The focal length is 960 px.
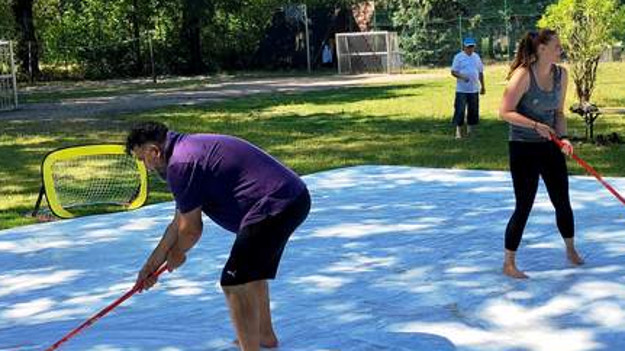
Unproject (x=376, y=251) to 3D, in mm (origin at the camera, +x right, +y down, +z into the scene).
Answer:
(468, 557, 6964)

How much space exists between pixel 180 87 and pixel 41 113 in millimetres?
9242

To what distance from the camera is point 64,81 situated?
3853cm

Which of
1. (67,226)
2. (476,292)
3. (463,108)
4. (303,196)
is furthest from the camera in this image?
(463,108)

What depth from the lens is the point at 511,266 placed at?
609 centimetres

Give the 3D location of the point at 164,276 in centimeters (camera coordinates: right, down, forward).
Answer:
(-101, 69, 663)

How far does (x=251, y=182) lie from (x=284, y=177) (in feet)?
0.52

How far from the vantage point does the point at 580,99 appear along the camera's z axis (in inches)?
689

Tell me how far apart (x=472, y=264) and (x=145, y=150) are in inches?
117

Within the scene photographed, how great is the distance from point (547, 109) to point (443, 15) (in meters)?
34.6

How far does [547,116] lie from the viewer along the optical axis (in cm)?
592

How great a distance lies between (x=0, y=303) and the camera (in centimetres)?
619

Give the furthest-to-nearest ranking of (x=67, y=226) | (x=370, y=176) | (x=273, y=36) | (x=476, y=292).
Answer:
1. (x=273, y=36)
2. (x=370, y=176)
3. (x=67, y=226)
4. (x=476, y=292)

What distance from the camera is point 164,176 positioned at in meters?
4.18

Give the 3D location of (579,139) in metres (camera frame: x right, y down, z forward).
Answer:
(3.65, -0.49, 12.87)

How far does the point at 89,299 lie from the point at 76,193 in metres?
4.28

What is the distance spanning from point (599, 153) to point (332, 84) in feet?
60.1

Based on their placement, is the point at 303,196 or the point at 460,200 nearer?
the point at 303,196

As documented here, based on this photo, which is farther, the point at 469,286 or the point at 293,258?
the point at 293,258

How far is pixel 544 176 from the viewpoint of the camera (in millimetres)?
6033

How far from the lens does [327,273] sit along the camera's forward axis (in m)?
6.43

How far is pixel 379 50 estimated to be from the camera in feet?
117
